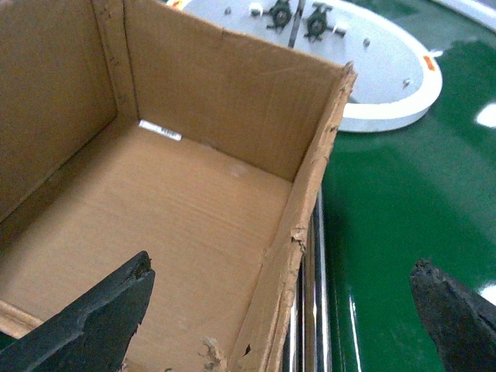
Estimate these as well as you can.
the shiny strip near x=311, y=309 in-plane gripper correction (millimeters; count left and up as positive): (-56, -228)
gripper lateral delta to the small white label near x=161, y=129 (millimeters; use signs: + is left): +159
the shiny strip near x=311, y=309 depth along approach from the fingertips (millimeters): 166
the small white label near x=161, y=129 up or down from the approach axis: down
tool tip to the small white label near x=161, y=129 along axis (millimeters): 386
